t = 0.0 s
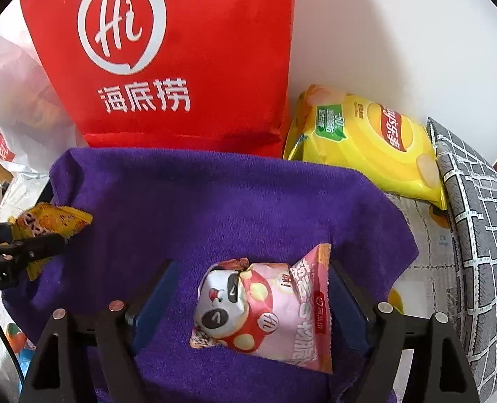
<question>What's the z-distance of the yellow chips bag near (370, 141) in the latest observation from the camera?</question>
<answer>It's roughly 17.1 cm from the lens.</answer>
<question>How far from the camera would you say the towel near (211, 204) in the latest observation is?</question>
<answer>Estimated at 18.3 cm.</answer>
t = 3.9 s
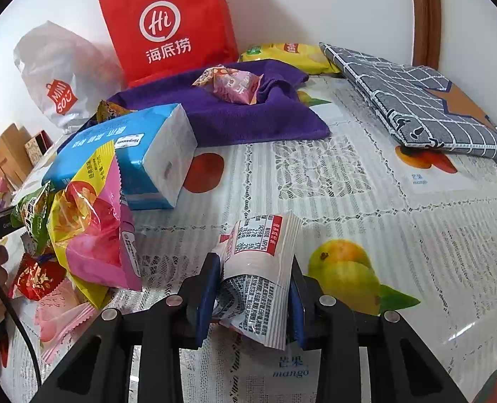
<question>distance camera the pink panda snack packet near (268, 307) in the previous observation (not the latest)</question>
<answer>The camera is 9.8 cm from the pink panda snack packet near (268, 307) in the previous observation (not the latest).</answer>
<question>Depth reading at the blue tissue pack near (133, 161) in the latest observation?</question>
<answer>That's 12.8 cm.</answer>
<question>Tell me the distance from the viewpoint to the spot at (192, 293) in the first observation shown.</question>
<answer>Its depth is about 14.6 cm.</answer>
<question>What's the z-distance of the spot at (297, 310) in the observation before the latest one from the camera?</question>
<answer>Maybe 9.7 cm.</answer>
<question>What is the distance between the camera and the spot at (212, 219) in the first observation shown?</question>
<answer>Somewhere near 17.7 cm.</answer>
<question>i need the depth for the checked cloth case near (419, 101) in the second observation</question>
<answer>Roughly 20.9 cm from the viewpoint.</answer>
